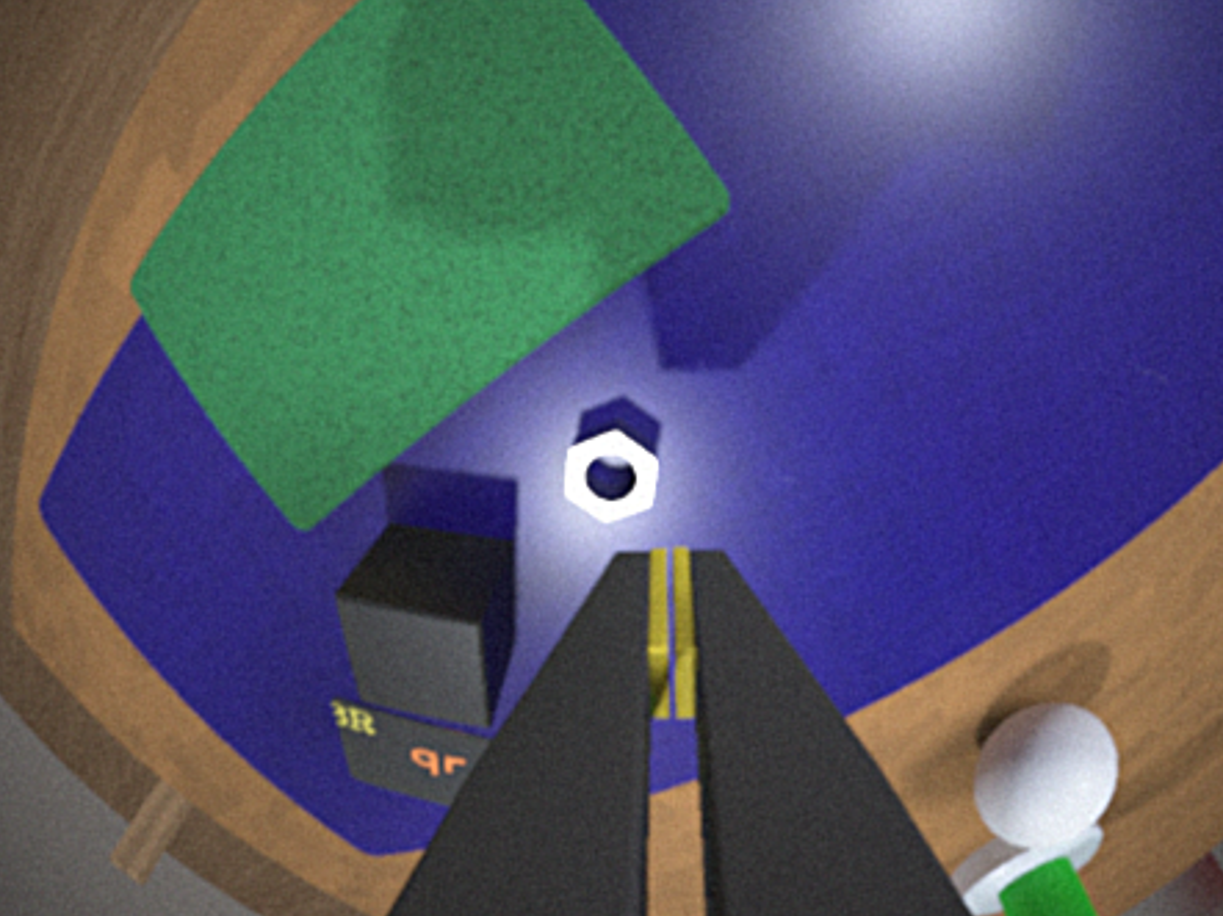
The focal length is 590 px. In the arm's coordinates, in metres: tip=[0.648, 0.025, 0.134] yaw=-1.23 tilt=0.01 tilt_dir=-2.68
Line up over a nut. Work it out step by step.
Nut: pixel (601, 491)
Going straight down, the gripper lands at: (666, 458)
Offset right in the image ≈ -0.016 m
Offset up in the image ≈ -0.005 m
Image right, in the arm's axes = (cos(yaw), sin(yaw)) = (cos(-1.23), sin(-1.23)) = (0.334, -0.942)
Image up, in the arm's axes = (-sin(yaw), cos(yaw)) = (0.942, 0.334)
Move = offset right × image right + offset up × image up = -0.016 × (0.334, -0.942) + (-0.005) × (0.942, 0.334) = (-0.010, 0.013) m
Goal = tip + move = (0.648, 0.025) + (-0.010, 0.013) = (0.638, 0.038) m
Distance to move = √((-0.010)² + 0.013²) = 0.016 m
Lined up already (within 0.02 m)? 0.016 < 0.02, so yes
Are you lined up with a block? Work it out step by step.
Block: pixel (433, 621)
Going straight down, the gripper lands at: (666, 458)
Offset right in the image ≈ -0.051 m
Offset up in the image ≈ -0.021 m
Image right, in the arm's axes = (cos(yaw), sin(yaw)) = (cos(-1.23), sin(-1.23)) = (0.334, -0.942)
Image up, in the arm's axes = (-sin(yaw), cos(yaw)) = (0.942, 0.334)
Move = offset right × image right + offset up × image up = -0.051 × (0.334, -0.942) + (-0.021) × (0.942, 0.334) = (-0.037, 0.041) m
Goal = tip + move = (0.648, 0.025) + (-0.037, 0.041) = (0.611, 0.066) m
Distance to move = √((-0.037)² + 0.041²) = 0.055 m
Lined up (within 0.02 m)? 0.055 ≥ 0.02, so no
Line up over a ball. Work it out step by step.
Ball: pixel (1044, 776)
Going straight down, the gripper lands at: (666, 458)
Offset right in the image ≈ 0.119 m
Offset up in the image ≈ -0.101 m
Image right, in the arm's axes = (cos(yaw), sin(yaw)) = (cos(-1.23), sin(-1.23)) = (0.334, -0.942)
Image up, in the arm's axes = (-sin(yaw), cos(yaw)) = (0.942, 0.334)
Move = offset right × image right + offset up × image up = 0.119 × (0.334, -0.942) + (-0.101) × (0.942, 0.334) = (-0.055, -0.146) m
Goal = tip + move = (0.648, 0.025) + (-0.055, -0.146) = (0.593, -0.121) m
Distance to move = √((-0.055)² + (-0.146)²) = 0.156 m
Lined up already (within 0.02 m)? 0.156 ≥ 0.02, so no
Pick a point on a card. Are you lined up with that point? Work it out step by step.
Card: pixel (405, 751)
Going straight down, the gripper lands at: (666, 458)
Offset right in the image ≈ -0.099 m
Offset up in the image ≈ -0.118 m
Image right, in the arm's axes = (cos(yaw), sin(yaw)) = (cos(-1.23), sin(-1.23)) = (0.334, -0.942)
Image up, in the arm's axes = (-sin(yaw), cos(yaw)) = (0.942, 0.334)
Move = offset right × image right + offset up × image up = -0.099 × (0.334, -0.942) + (-0.118) × (0.942, 0.334) = (-0.144, 0.054) m
Goal = tip + move = (0.648, 0.025) + (-0.144, 0.054) = (0.504, 0.079) m
Distance to move = √((-0.144)² + 0.054²) = 0.154 m
Lined up (within 0.02 m)? 0.154 ≥ 0.02, so no
